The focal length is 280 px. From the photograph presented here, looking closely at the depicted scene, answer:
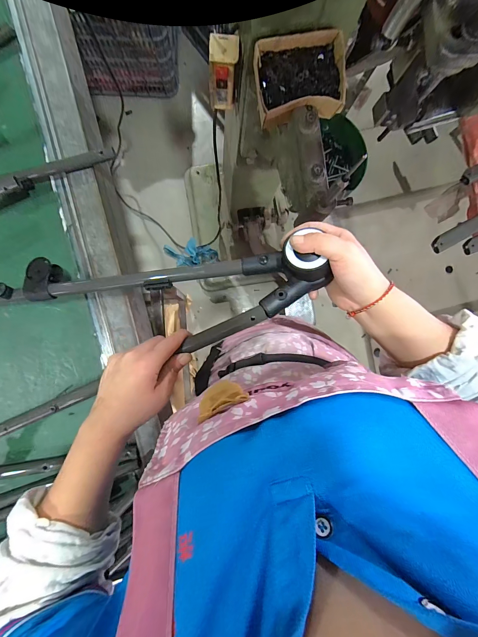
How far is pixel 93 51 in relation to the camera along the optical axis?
1098mm

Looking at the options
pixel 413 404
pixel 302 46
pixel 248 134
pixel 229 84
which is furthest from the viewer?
pixel 248 134

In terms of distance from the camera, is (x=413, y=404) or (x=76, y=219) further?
(x=76, y=219)

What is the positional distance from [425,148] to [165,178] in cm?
131.2

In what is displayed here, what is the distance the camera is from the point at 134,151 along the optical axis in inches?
52.14

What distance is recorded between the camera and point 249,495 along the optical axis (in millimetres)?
176

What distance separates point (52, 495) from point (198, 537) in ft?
0.69

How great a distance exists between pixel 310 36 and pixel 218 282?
3.082ft

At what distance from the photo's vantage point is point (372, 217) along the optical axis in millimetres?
1506

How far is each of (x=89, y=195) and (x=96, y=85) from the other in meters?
1.12

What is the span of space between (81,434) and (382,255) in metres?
1.62

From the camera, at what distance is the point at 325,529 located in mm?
159

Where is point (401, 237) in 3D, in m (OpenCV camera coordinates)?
(0.824, -0.411, 1.438)

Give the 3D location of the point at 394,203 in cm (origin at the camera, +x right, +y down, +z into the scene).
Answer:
(78.6, -58.2, 143.1)

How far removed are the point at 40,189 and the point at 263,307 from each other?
0.45 m

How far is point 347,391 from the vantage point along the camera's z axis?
0.20m

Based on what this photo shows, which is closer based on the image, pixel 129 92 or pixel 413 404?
pixel 413 404

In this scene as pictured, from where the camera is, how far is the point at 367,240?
154.8 centimetres

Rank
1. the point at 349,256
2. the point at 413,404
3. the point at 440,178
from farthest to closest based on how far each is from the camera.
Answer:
the point at 440,178
the point at 349,256
the point at 413,404

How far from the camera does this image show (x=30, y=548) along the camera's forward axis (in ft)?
0.85

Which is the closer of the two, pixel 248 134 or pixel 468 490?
pixel 468 490

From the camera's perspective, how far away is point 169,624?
0.15 meters

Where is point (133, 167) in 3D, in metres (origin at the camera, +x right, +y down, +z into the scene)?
(-0.495, -0.709, 1.328)
